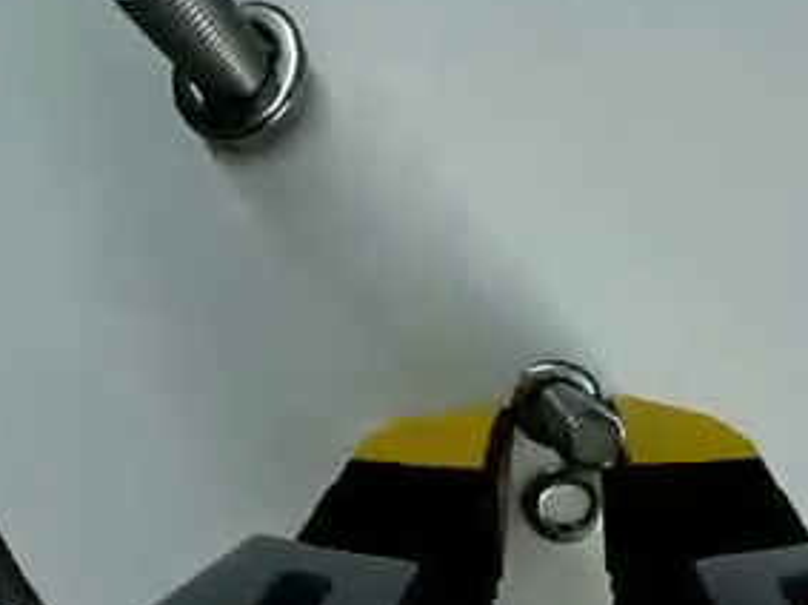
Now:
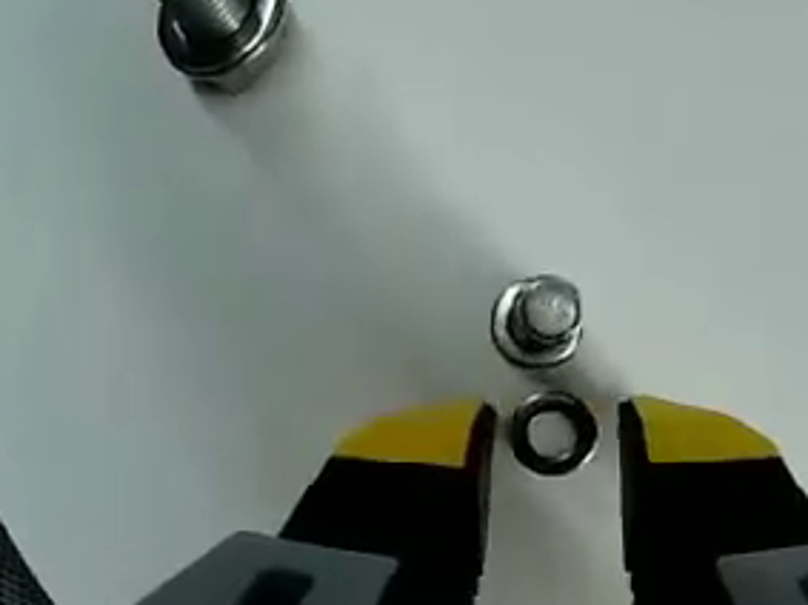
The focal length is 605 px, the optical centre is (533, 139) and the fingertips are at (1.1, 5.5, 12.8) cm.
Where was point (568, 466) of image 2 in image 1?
[581, 534]
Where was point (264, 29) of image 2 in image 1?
[284, 93]
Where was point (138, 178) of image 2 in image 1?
[155, 232]
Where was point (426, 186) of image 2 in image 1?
[446, 247]
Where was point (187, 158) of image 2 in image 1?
[204, 214]
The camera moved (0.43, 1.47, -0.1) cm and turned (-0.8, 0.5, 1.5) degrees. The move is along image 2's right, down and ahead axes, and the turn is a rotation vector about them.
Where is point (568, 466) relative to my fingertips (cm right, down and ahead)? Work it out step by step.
Match in image 1: (581, 534)
Lens distortion: too large to triangulate
Depth ~ 11.8 cm
Right of the camera ~ 0.7 cm
Down from the camera ~ 7.1 cm
From the fingertips = (right, down, depth) - fingertips = (0.7, 7.1, 11.8) - (1.1, 5.5, 12.8) = (-0.4, 1.6, -1.0) cm
Between the fingers? maybe
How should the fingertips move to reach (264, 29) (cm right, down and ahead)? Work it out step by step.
Match in image 1: (284, 93)
Lens distortion: too large to triangulate
Depth ~ 13.5 cm
Right of the camera ~ -6.6 cm
Down from the camera ~ -2.7 cm
From the fingertips = (right, down, depth) - fingertips = (-6.6, -2.7, 13.5) - (1.1, 5.5, 12.8) = (-7.7, -8.2, 0.7) cm
Between the fingers? no
